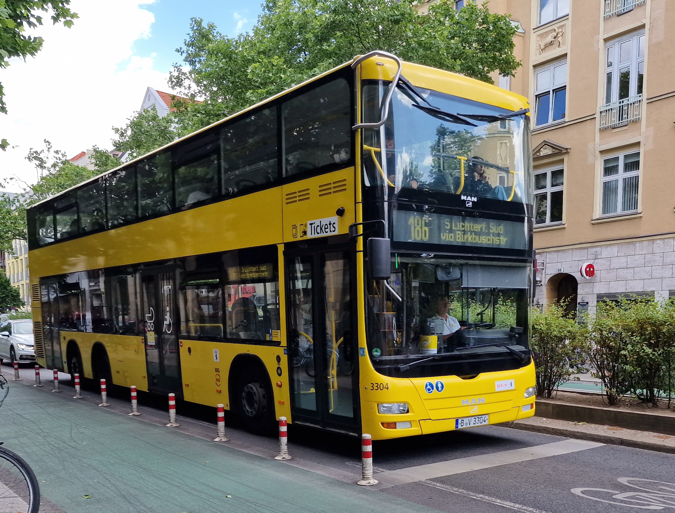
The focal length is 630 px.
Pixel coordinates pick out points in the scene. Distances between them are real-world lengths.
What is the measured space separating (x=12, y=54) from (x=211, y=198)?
421 centimetres

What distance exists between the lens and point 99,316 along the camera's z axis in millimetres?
13703

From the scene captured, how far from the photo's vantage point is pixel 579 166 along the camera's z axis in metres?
21.2

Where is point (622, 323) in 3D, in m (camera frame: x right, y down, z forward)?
(4.06, 0.96, 8.96)

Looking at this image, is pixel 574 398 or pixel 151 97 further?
pixel 151 97

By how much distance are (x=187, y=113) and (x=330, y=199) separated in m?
16.3

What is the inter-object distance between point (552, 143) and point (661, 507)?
18066 mm

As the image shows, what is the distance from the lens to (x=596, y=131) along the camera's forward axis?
817 inches

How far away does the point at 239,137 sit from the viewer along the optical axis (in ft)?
30.4

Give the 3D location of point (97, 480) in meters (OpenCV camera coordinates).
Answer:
(-2.57, 2.40, 6.74)

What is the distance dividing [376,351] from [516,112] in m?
3.64

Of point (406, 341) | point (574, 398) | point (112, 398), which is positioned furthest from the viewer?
point (112, 398)

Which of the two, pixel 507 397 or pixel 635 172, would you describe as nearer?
pixel 507 397

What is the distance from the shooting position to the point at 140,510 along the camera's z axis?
5676mm

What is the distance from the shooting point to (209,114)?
20406mm

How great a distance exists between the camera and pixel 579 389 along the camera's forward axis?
1161cm

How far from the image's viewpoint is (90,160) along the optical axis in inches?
1838

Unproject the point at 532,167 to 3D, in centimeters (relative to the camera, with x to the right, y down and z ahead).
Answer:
(248, -114, 802)

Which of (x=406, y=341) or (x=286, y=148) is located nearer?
(x=406, y=341)

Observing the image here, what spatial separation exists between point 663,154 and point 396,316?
1524 centimetres

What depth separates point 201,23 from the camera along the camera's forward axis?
2264 cm

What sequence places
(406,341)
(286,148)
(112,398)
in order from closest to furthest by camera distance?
(406,341) < (286,148) < (112,398)

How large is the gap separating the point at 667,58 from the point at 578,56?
11.3ft
